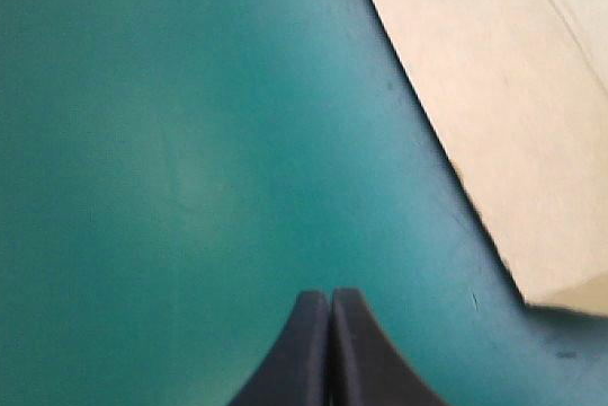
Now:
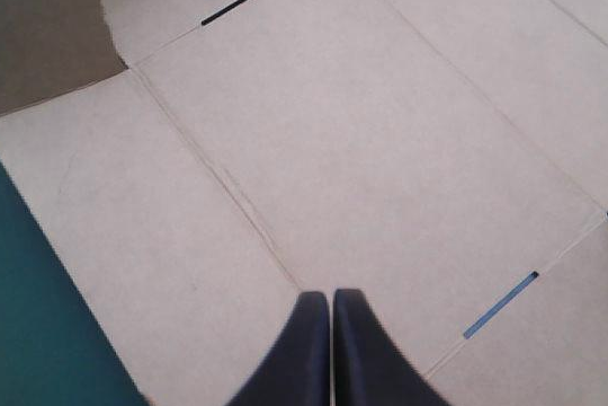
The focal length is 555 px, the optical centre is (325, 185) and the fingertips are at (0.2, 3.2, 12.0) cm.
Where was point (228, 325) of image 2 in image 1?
[536, 122]
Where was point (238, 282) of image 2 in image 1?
[550, 86]
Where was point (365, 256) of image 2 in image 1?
out of view
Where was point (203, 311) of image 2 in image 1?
[512, 104]
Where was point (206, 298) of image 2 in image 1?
[516, 93]
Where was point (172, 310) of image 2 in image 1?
[482, 97]
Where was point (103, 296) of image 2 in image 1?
[422, 71]
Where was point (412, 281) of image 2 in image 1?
out of view
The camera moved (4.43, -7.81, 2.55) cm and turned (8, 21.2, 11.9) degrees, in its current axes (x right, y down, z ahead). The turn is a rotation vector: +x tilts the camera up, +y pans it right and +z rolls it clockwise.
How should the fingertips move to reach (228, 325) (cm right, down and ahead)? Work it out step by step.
Match in image 1: (536, 122)
Lens distortion: small
Without the rotation = (536, 122) rotated by (-8, -21.2, -11.9) degrees = (313, 183)
Shift in y = 183 − 325 = -142 px
Pixels from centre = 183 − 185 = -2 px
Depth = (focal length × move down − pixels from centre × move ahead) / shift = (555 × (-7.81) − (-2) × 2.55) / (-142) = (-4334.55 − (-5.1)) / (-142) = -4329.45 / (-142) = 30.5 cm
Right of the camera = (x − centre x) × depth / focal length = (228 − 325) × 30.5 / 555 = -5.3 cm
Down from the camera = (y − centre y) × depth / focal length = (325 − 185) × 30.5 / 555 = 7.7 cm
From the fingertips = (right, down, depth) − fingertips = (-5.3, 7.7, 30.5) − (0.2, 3.2, 12.0) = (-5.5, 4.5, 18.5) cm
Between the fingers? no
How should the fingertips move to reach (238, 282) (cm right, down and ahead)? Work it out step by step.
Match in image 1: (550, 86)
Lens distortion: small
Without the rotation = (550, 86) rotated by (-8, -21.2, -11.9) degrees = (318, 149)
Shift in y = 149 − 282 = -133 px
Pixels from centre = 149 − 185 = -36 px
Depth = (focal length × move down − pixels from centre × move ahead) / shift = (555 × (-7.81) − (-36) × 2.55) / (-133) = (-4334.55 − (-91.8)) / (-133) = -4242.75 / (-133) = 31.9 cm
Right of the camera = (x − centre x) × depth / focal length = (238 − 325) × 31.9 / 555 = -5.0 cm
Down from the camera = (y − centre y) × depth / focal length = (282 − 185) × 31.9 / 555 = 5.6 cm
From the fingertips = (right, down, depth) − fingertips = (-5.0, 5.6, 31.9) − (0.2, 3.2, 12.0) = (-5.2, 2.4, 19.9) cm
Between the fingers? no
